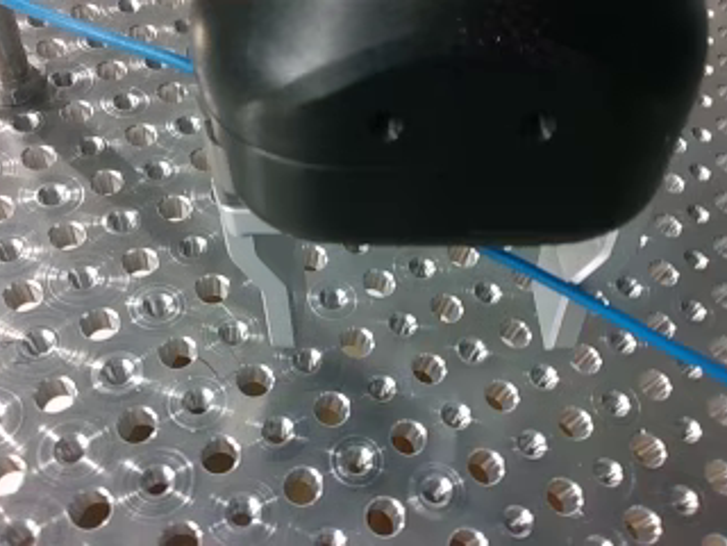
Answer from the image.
Q: Which of the point at column 587, row 417 or the point at column 107, row 458 is the shorter distance from the camera?
A: The point at column 107, row 458
Q: Estimate the distance that separates the point at column 128, row 53 and the point at column 194, row 312. [m] No need to be exact.
A: 0.10 m
Q: Estimate the distance from the camera to the point at column 305, row 442. [m] No need to be exact.
A: 0.16 m
Q: How far does the camera sit from the point at column 650, row 290 (m)? No need to be exact.
A: 0.21 m
Q: How far into the scene is the point at column 128, row 53, counting from the camera (m)? No need to be exact.
A: 0.22 m
Q: Range to the point at column 194, row 312 (m)? No need to be exact.
A: 0.18 m
Q: How far is the point at column 500, row 280 from where the picture was taken (m)? No need to be exact.
A: 0.20 m
